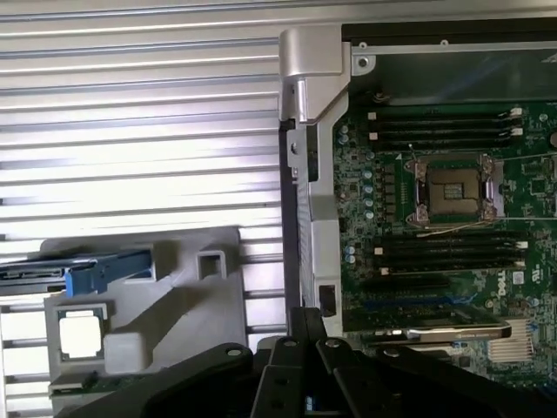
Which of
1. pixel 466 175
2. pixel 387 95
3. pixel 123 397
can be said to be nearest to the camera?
pixel 123 397

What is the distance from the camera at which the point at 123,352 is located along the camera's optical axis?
233 millimetres

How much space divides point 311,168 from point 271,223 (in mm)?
161

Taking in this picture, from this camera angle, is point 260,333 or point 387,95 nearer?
point 387,95

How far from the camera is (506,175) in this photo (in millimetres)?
360

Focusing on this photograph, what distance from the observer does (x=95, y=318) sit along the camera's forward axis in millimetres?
358

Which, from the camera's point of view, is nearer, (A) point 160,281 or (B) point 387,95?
(B) point 387,95

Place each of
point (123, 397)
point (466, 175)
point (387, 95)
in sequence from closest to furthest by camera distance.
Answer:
point (123, 397)
point (387, 95)
point (466, 175)

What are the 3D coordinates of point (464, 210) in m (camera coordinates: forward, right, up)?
(0.358, 0.196, 0.003)

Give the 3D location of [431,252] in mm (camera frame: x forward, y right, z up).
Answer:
(351, 158, -40)

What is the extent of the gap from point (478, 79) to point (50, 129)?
1.418ft

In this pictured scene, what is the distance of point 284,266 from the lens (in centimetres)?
36.3

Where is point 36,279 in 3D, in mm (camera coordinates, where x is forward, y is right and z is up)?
(222, -158, -43)

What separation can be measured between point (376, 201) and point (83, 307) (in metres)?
0.33

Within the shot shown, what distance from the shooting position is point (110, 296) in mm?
371

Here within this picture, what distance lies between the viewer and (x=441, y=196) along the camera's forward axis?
358 mm

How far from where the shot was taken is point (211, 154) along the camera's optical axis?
1.229 ft

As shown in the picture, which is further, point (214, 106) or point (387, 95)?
point (214, 106)

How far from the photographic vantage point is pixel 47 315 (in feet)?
1.22

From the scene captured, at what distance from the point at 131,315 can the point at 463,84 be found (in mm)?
399

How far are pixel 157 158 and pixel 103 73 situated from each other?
112 millimetres

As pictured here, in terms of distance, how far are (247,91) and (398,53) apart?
199mm

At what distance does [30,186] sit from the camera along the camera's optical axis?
0.38 metres
